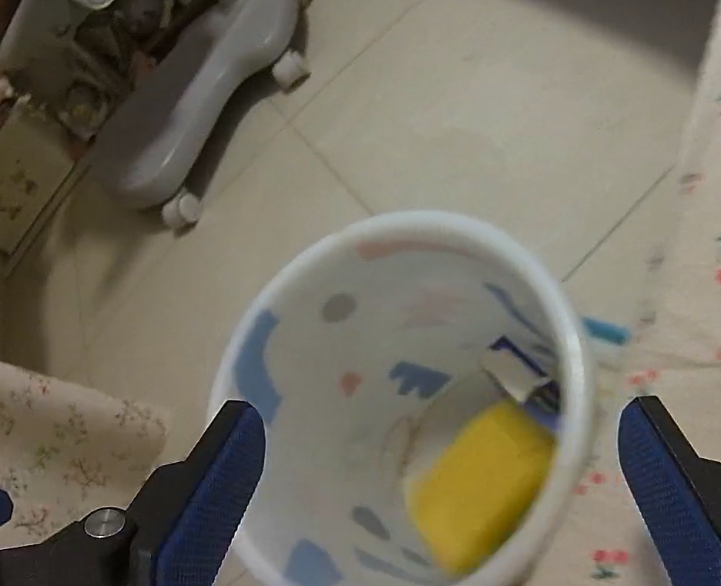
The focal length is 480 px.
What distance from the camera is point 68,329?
1083 millimetres

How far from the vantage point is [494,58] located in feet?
2.283

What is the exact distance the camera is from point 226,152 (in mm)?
982

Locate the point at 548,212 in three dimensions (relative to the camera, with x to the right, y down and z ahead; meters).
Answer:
(0.199, -0.084, 0.548)

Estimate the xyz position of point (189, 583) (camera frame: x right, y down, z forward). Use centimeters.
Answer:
(-2.8, 4.6, 7.5)

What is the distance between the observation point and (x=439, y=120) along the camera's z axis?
0.701 m

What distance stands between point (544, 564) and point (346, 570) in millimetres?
121

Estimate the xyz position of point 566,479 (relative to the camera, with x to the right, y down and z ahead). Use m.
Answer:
(0.064, 0.062, 0.160)

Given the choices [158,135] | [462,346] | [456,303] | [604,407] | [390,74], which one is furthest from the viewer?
[158,135]

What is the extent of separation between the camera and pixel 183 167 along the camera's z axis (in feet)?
3.029

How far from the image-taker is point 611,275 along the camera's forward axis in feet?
1.583

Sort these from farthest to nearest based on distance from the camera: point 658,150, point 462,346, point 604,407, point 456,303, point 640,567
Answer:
point 658,150 → point 462,346 → point 456,303 → point 604,407 → point 640,567

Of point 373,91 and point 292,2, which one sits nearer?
point 373,91

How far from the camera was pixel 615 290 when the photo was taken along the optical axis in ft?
1.554

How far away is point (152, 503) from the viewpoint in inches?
3.13

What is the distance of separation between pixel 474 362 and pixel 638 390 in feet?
0.704

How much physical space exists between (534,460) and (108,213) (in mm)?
1161

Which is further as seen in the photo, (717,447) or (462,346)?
(462,346)

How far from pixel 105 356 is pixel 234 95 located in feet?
1.933

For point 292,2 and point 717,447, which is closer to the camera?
point 717,447

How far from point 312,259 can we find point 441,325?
0.100 meters

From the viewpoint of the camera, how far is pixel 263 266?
77.6 centimetres

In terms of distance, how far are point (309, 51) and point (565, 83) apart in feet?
1.870
